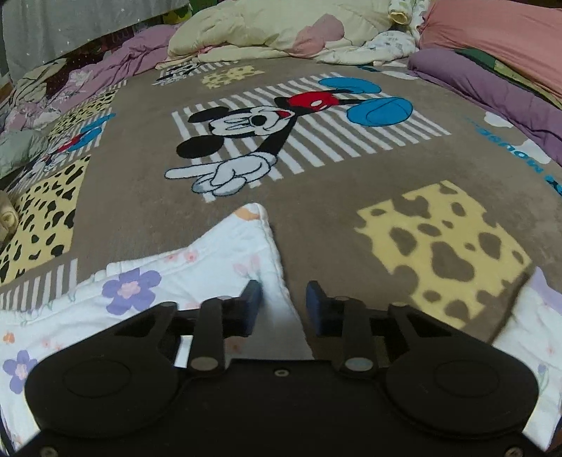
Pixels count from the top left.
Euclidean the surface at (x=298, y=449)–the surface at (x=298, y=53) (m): 0.735
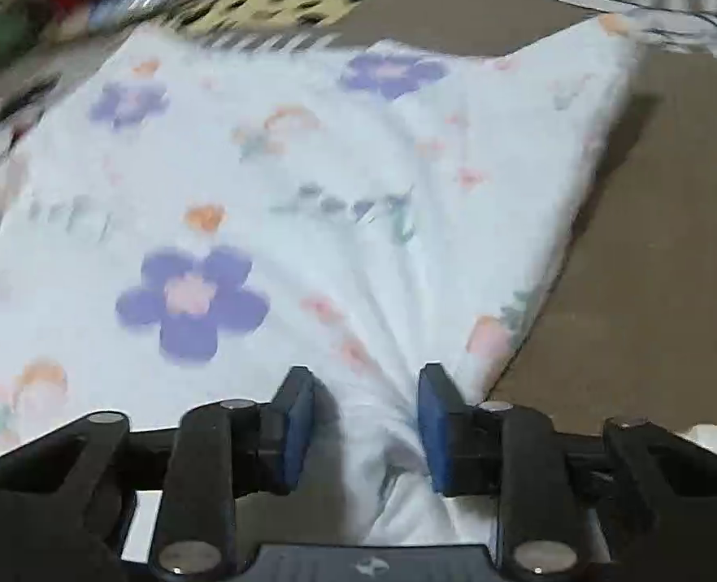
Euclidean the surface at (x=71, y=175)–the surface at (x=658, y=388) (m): 0.286
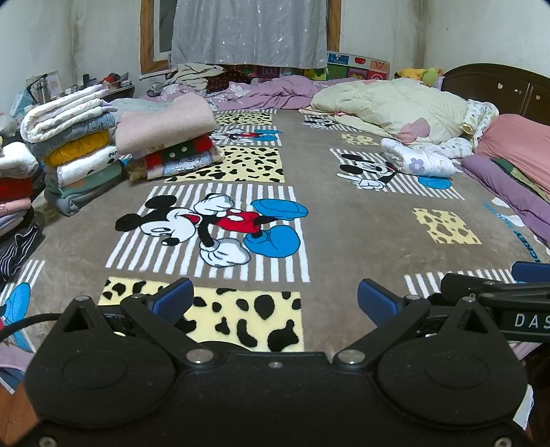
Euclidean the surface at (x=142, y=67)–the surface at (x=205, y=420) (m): 2.250
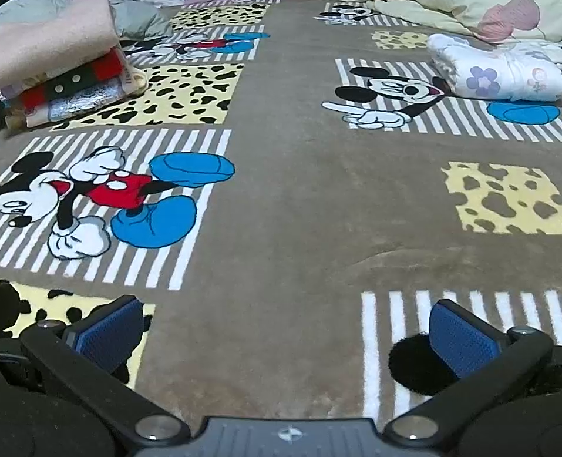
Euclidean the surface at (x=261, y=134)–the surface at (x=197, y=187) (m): 0.136
